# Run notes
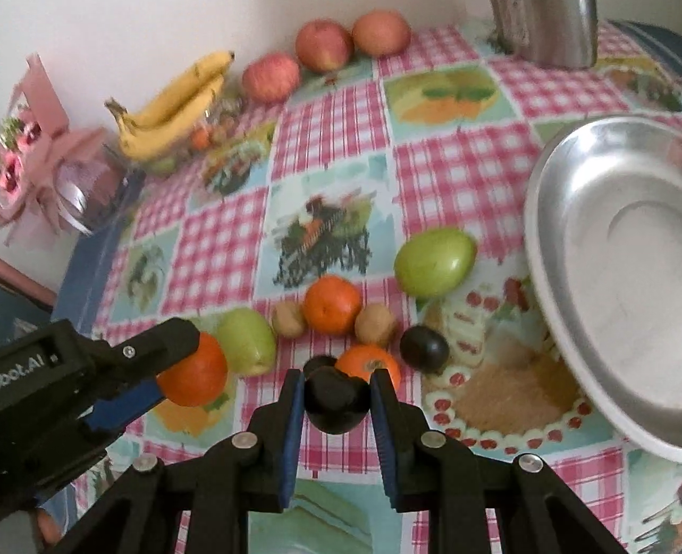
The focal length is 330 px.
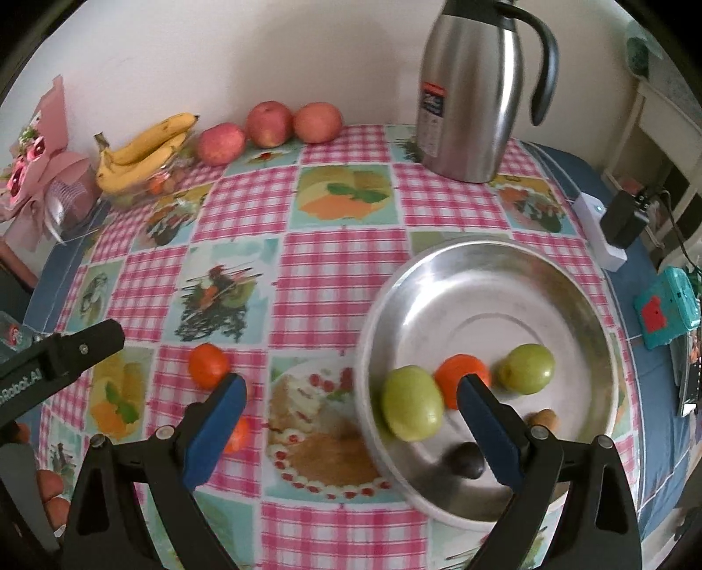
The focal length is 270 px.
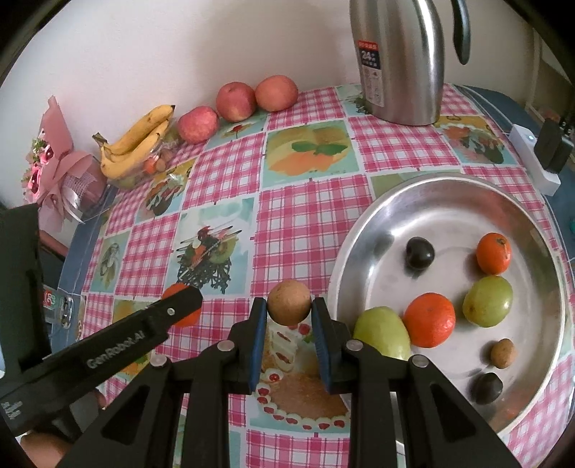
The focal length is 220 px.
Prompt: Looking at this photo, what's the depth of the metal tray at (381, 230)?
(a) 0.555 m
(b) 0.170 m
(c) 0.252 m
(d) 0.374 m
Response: b

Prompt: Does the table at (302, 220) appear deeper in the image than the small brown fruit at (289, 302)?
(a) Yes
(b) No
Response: a

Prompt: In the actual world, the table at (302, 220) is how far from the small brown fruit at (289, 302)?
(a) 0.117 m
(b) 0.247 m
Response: a

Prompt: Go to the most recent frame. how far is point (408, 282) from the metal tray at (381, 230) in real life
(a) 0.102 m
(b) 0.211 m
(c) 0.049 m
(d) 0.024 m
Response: c

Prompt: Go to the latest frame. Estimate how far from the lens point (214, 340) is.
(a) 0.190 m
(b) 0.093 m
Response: a

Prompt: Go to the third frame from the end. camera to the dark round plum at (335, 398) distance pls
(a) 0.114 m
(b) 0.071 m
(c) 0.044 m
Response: a

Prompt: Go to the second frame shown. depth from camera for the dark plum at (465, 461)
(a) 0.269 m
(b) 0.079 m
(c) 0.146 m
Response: c

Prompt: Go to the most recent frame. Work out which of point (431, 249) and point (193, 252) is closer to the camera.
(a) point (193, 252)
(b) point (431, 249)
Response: b

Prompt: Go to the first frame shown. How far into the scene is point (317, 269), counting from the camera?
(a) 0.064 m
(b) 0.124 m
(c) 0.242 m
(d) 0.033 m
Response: c

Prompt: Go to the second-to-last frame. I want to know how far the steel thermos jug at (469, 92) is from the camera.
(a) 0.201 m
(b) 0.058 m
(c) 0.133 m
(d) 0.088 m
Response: a

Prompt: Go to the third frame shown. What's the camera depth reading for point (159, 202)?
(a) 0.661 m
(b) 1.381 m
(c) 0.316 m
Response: c

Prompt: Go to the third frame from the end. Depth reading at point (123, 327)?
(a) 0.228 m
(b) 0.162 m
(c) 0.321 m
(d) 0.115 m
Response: c

